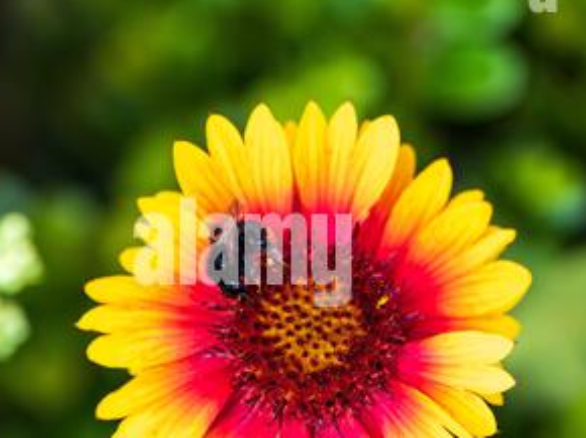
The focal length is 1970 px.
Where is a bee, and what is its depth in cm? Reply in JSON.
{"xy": [243, 255], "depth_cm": 28.5}
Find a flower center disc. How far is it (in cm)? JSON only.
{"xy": [316, 346], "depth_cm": 29.9}
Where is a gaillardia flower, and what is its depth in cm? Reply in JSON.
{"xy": [302, 362], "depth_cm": 30.0}
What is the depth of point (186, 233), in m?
0.278
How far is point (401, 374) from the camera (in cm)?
28.1
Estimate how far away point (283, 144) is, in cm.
27.6
